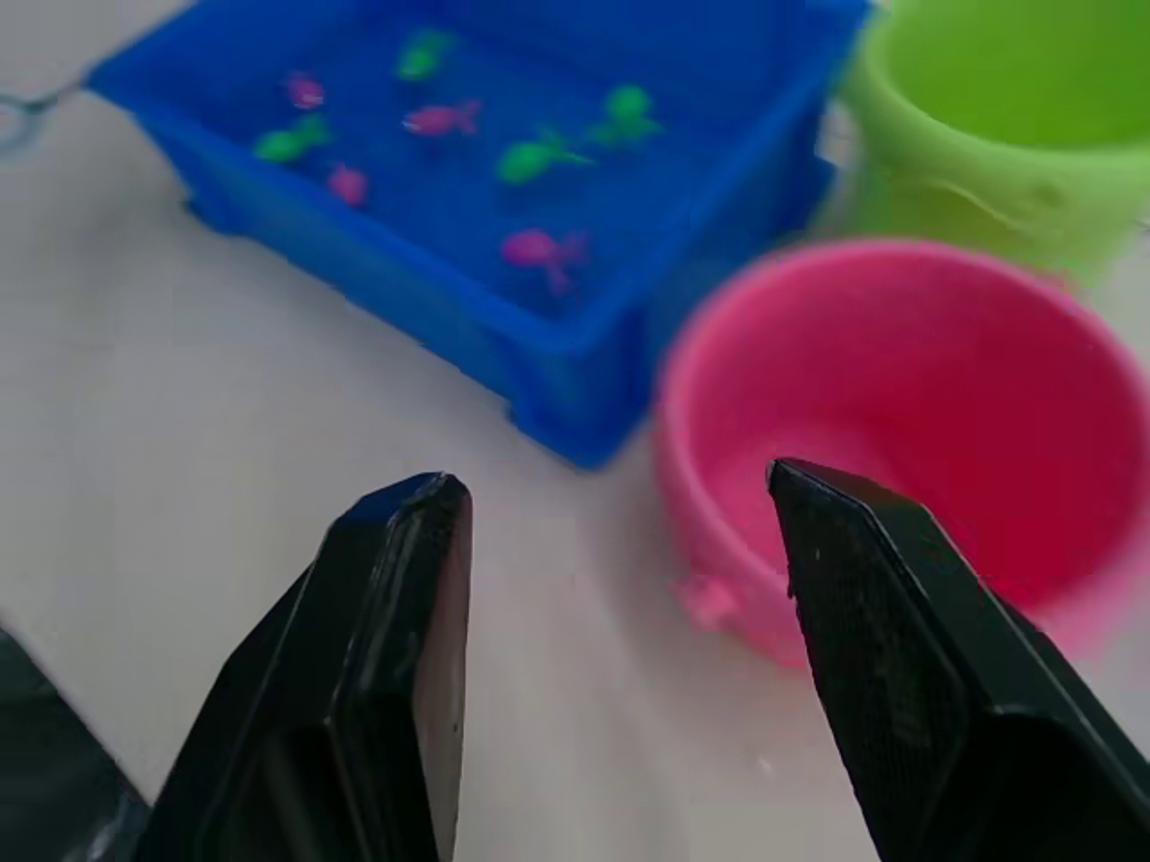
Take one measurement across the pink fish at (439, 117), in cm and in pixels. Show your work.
True size ~ 3.7 cm
Edges: (403, 120), (474, 116)
Size in the image = sqrt((474 - 403)**2 + (120 - 116)**2) = 71 px
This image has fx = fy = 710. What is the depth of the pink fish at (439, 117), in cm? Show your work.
Depth = focal length * true size / size in the image = 710 * 3.7 / 71 = 37.0 cm
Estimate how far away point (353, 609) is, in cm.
6.2
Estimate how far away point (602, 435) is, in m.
0.27
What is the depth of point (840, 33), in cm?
26.1
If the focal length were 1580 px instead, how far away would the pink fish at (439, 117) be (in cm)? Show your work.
Depth = focal length * true size / size in the image = 1580 * 3.7 / 71 = 82.3 cm
